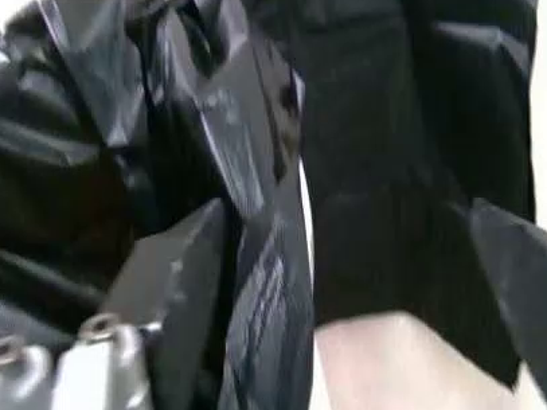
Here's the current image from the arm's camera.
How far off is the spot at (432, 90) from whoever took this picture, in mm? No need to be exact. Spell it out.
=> three hundred fifty-five millimetres
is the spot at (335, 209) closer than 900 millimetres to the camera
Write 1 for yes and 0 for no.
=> 1
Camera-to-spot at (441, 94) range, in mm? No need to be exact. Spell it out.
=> three hundred forty-six millimetres
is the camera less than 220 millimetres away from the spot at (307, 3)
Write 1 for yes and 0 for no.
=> 0
